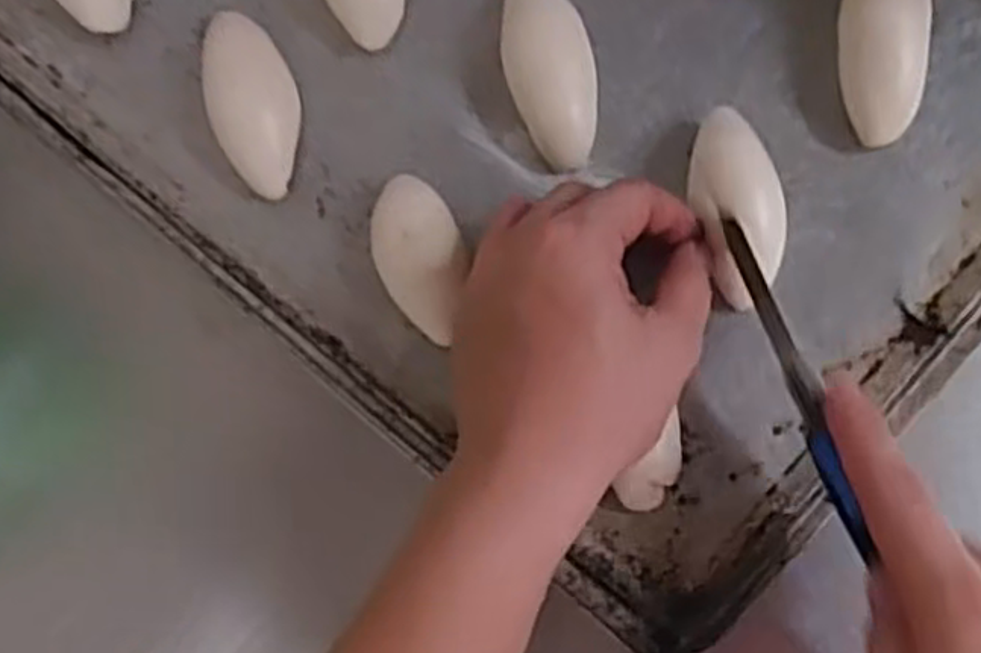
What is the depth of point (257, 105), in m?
0.43
